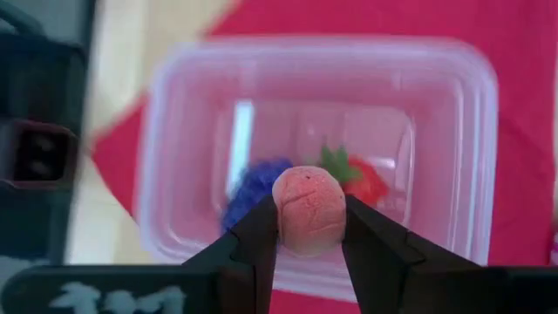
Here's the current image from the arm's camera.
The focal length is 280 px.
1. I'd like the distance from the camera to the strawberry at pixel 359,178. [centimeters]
Around 15.4 cm.
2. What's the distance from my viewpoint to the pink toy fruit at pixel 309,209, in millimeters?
It's roughly 90 mm from the lens.
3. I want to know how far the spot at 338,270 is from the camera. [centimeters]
I'd say 13.9 cm.
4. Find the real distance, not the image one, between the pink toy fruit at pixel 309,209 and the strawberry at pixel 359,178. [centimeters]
Estimated: 7.3 cm.
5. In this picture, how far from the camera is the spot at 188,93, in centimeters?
Approximately 17.3 cm.
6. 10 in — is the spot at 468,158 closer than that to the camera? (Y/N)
Y.
